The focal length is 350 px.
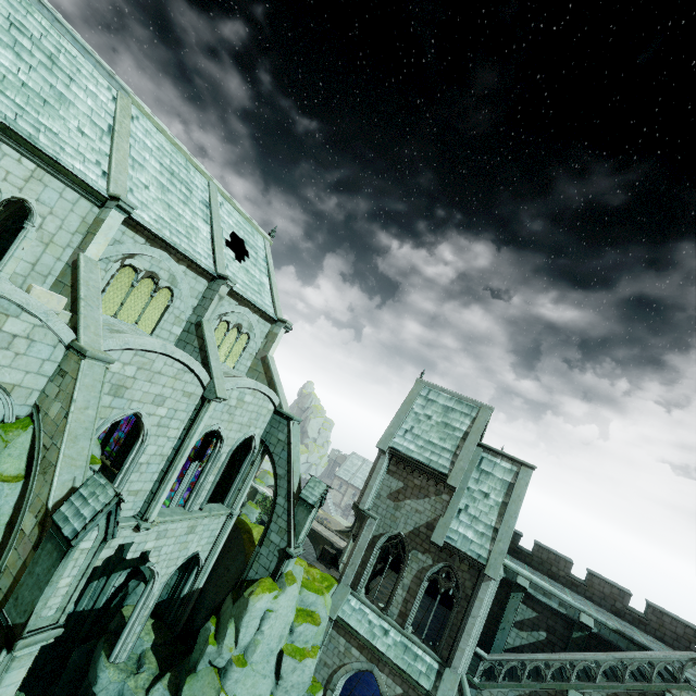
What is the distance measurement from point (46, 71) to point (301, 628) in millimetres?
26271

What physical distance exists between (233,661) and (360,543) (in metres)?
8.66

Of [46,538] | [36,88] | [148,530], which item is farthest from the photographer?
[148,530]

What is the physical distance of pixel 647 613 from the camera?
20938 millimetres

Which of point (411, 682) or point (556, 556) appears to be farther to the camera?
point (556, 556)

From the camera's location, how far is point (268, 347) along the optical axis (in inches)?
901

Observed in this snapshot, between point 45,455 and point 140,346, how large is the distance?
14.6 feet

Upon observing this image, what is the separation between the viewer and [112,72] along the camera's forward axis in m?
16.0

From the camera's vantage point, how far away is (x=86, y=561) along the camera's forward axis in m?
8.52

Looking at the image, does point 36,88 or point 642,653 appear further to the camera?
point 642,653

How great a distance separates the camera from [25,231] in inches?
461

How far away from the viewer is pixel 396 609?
20.0 m

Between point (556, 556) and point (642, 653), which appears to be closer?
point (642, 653)

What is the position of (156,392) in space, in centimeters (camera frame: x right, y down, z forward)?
(-772, 177, 1400)

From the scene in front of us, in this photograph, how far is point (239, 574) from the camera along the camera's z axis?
1948 centimetres

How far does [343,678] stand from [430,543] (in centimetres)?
860

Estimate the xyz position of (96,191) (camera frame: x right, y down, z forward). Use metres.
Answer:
(-9.21, -5.71, 12.73)

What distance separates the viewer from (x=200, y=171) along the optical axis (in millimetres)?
20719

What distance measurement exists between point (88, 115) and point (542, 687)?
32.9 meters

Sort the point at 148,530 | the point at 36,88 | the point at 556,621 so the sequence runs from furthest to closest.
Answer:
1. the point at 556,621
2. the point at 148,530
3. the point at 36,88

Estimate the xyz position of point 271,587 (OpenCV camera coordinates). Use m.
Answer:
(-3.77, 11.80, 17.12)

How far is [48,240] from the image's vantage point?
1226cm

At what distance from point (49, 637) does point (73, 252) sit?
11.8 metres
